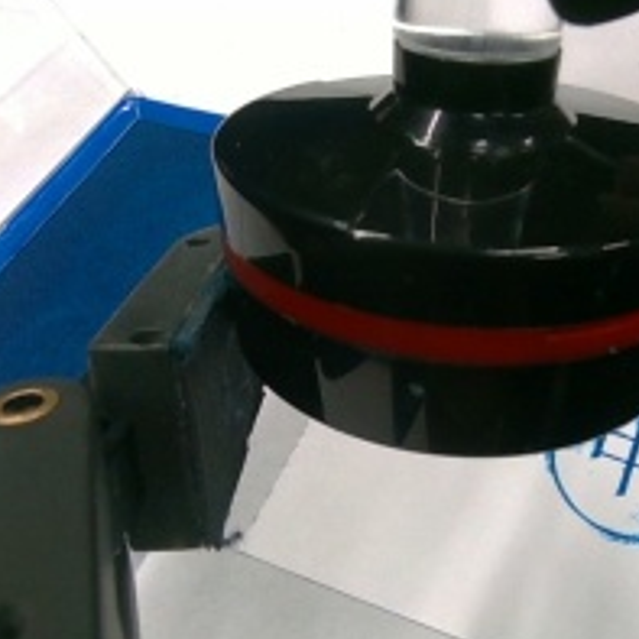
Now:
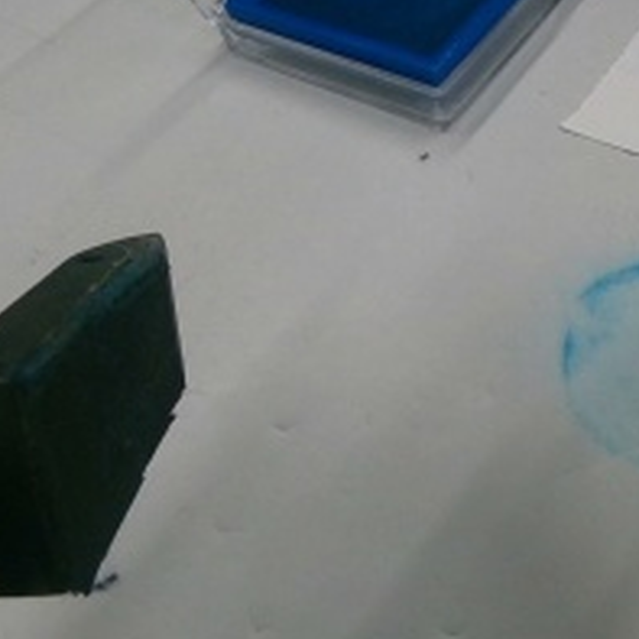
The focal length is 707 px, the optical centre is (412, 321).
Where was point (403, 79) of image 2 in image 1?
hidden
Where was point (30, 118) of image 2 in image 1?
out of view
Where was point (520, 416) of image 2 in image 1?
out of view
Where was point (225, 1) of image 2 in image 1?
out of view
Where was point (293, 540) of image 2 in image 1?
out of view
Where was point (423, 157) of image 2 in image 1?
hidden
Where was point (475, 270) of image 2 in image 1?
out of view
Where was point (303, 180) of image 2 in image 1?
out of view
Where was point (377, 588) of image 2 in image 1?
out of view
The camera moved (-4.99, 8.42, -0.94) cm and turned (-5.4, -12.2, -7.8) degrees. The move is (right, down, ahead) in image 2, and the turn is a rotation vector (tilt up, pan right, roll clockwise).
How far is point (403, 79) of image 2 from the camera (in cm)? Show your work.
Match in image 1: hidden, so can't triangulate
Depth ~ 18.7 cm
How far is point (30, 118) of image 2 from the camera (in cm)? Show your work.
Match in image 1: out of view, so can't triangulate
Depth ~ 23.1 cm
